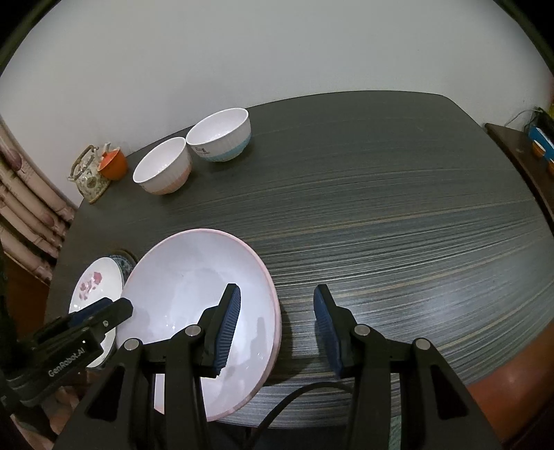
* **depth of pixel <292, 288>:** 17.9 cm
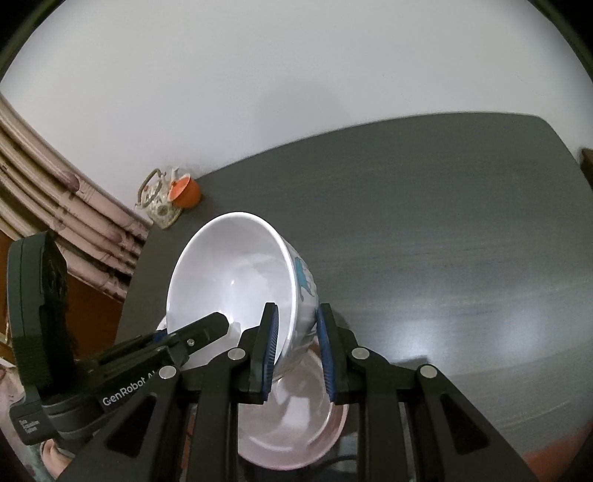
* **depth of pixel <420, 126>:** 32.3 cm
